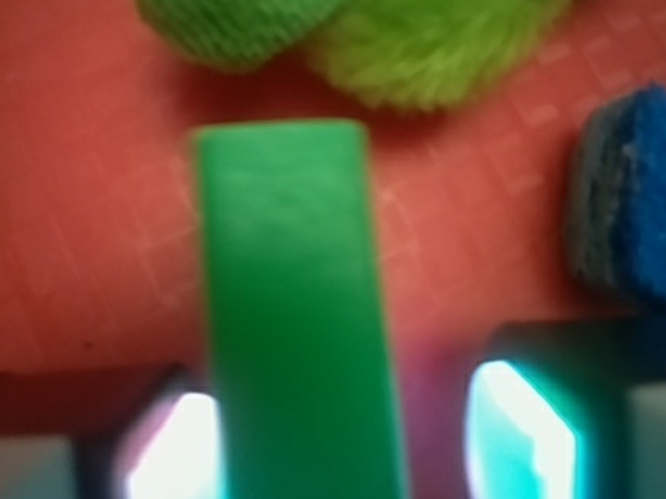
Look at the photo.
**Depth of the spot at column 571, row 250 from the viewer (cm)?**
7.2 centimeters

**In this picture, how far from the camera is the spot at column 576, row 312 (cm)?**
7.7 centimeters

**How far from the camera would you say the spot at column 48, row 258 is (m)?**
0.066 meters

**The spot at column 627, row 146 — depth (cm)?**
6.2 centimeters

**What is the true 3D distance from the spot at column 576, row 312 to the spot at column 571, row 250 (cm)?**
1.1 centimeters

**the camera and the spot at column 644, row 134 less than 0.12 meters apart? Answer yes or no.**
yes

